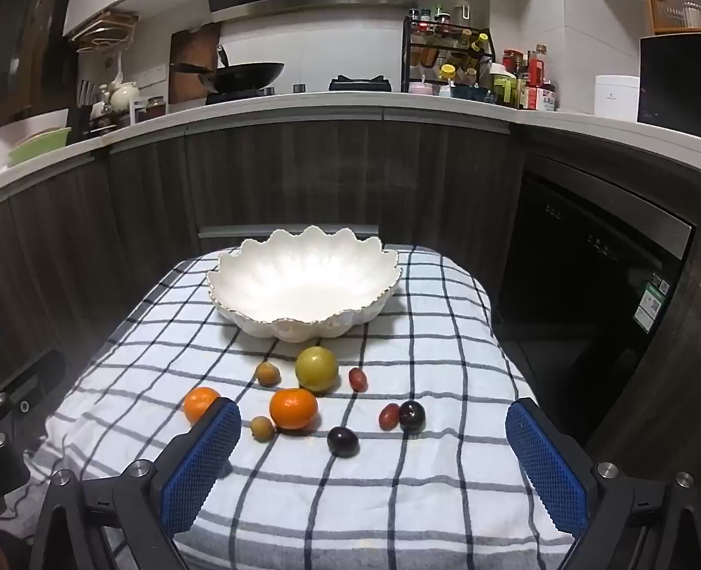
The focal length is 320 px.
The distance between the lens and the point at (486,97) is 799 millimetres.
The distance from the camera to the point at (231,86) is 943 millimetres.
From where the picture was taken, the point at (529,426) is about 82 millimetres away.
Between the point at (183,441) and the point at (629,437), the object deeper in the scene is the point at (629,437).
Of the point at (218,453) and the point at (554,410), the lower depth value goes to the point at (218,453).
